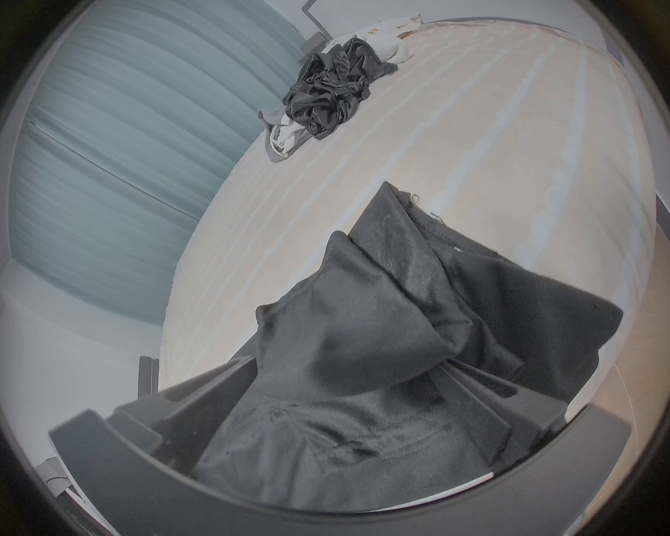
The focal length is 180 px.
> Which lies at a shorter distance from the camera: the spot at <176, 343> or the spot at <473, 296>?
the spot at <473, 296>
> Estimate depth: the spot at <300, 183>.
roughly 10.8 in
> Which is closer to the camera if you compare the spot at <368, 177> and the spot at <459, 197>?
the spot at <459, 197>
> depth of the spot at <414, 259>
roughly 4.5 in
